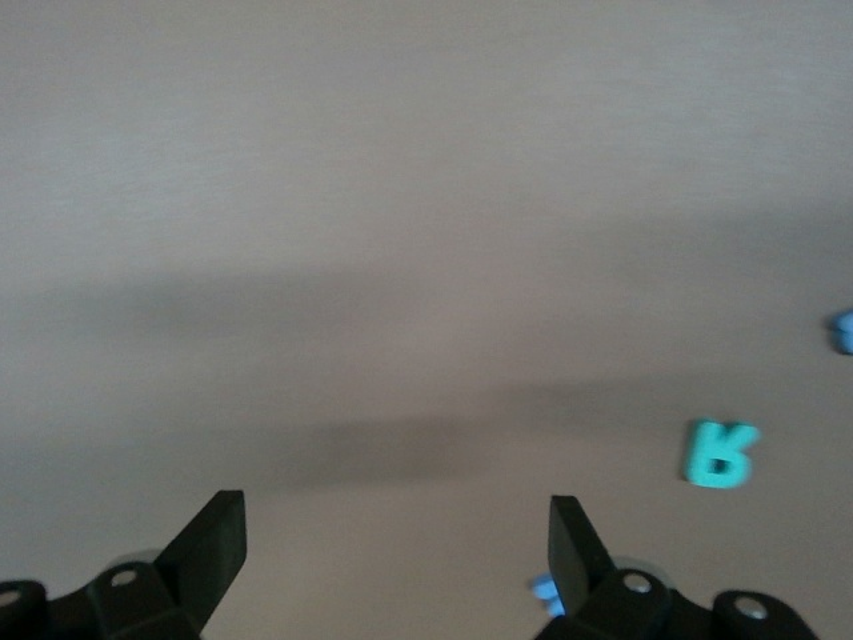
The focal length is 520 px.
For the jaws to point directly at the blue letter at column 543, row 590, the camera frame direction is down.
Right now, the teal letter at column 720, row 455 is seven inches from the gripper tips.
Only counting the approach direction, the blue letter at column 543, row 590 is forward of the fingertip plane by four inches.
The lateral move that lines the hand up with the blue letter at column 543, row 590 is three inches to the right.
